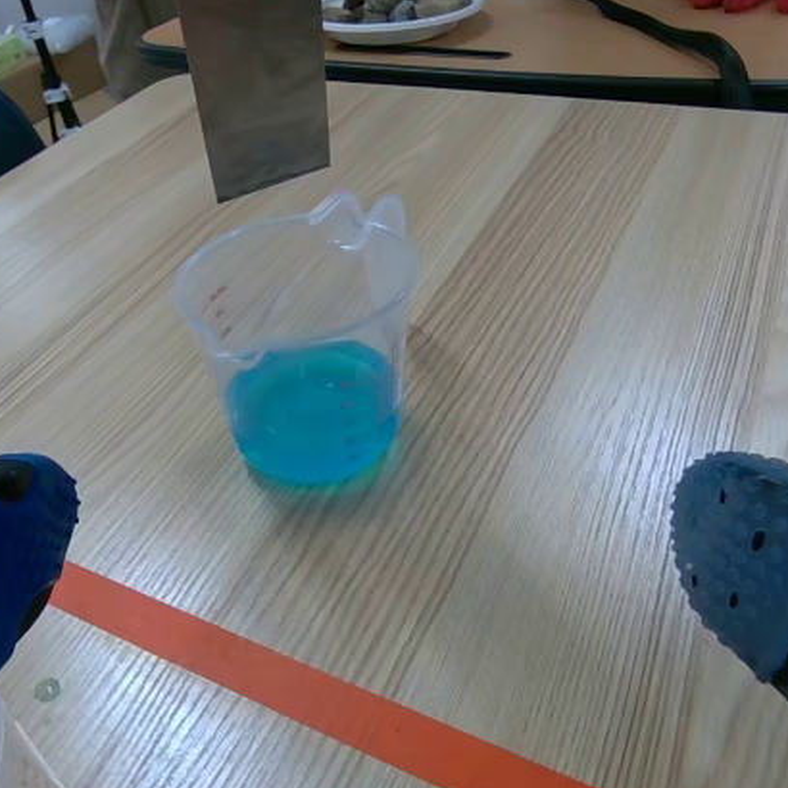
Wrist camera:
Please check if the blue liquid's width goes beyond 3cm. Answer: yes
how far away is the blue liquid from the camera in this shot
Answer in a sentence. Answer: The blue liquid has a depth from the camera of 29.1cm.
